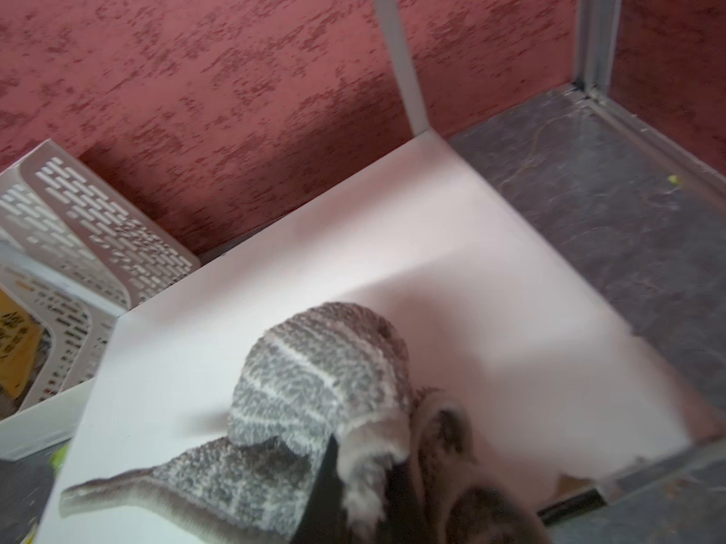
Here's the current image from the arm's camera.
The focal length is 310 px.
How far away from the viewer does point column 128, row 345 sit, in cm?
22.8 centimetres
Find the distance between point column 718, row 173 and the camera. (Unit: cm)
34.1 centimetres
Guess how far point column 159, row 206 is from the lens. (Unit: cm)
57.3 centimetres
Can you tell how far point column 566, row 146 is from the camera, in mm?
384 millimetres
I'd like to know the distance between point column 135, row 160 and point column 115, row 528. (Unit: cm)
53.8 centimetres
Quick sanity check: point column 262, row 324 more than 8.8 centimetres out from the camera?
yes
